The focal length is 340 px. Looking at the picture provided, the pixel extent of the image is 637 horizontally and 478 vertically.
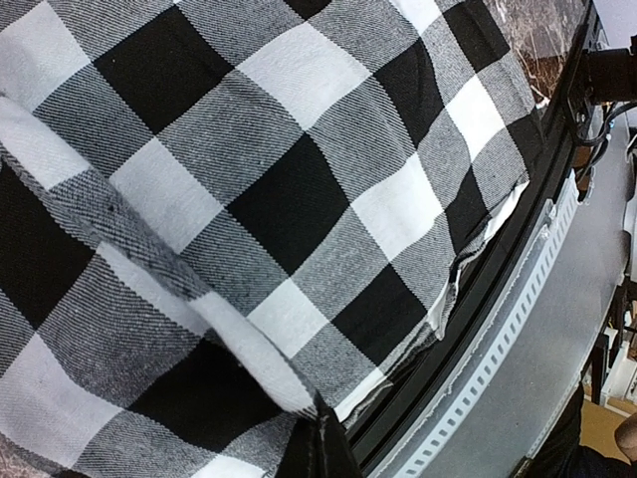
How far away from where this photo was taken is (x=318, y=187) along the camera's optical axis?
0.130 m

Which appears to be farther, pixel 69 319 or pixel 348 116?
pixel 348 116

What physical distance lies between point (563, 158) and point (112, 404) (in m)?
0.392

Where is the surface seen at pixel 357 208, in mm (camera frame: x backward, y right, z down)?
(-144, 20, -13)

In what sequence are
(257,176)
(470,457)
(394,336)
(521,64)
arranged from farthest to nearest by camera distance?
(470,457) > (521,64) > (394,336) > (257,176)

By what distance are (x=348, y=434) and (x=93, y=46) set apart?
0.781 ft

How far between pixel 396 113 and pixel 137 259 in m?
0.113

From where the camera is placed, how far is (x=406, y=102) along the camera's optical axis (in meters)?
0.134

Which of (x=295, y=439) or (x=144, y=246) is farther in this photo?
(x=144, y=246)

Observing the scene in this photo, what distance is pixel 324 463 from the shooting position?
2.50 inches

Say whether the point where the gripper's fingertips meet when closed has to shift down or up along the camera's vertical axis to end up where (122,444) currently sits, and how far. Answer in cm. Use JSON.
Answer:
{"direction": "down", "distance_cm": 2.0}

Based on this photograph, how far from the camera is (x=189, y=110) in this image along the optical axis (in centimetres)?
11.3

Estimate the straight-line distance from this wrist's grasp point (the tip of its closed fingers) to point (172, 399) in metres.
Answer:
0.056

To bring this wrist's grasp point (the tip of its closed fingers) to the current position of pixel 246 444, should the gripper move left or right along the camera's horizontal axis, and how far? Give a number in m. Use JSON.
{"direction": "left", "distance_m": 0.029}

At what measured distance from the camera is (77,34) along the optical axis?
88 mm

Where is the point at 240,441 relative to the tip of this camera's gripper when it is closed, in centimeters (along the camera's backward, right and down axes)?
(-3.0, -3.1, 2.9)

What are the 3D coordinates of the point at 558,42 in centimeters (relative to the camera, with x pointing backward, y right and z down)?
(-24.8, 26.0, -20.6)

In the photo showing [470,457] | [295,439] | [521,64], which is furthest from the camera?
[470,457]

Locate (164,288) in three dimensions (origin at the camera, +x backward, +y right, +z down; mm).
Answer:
(-104, -47, 16)

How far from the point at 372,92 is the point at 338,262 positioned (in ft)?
0.240

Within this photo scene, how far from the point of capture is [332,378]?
0.517 ft

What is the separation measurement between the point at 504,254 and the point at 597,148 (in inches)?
9.49

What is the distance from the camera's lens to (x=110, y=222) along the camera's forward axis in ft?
0.299

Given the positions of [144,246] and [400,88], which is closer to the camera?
[144,246]

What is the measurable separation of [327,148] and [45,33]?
119mm

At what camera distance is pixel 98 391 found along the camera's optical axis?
0.311 ft

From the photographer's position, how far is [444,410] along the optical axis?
23.2 centimetres
